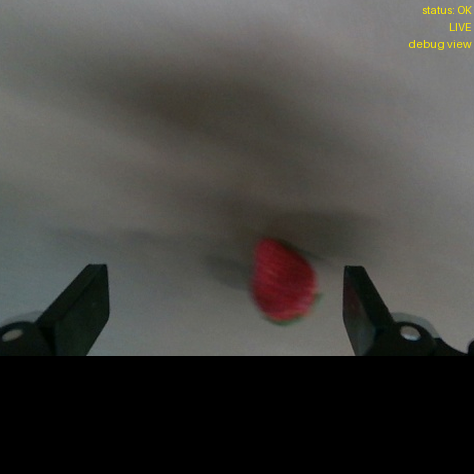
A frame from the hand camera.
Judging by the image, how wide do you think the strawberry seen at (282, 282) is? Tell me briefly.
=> Probably around 0.031 m.
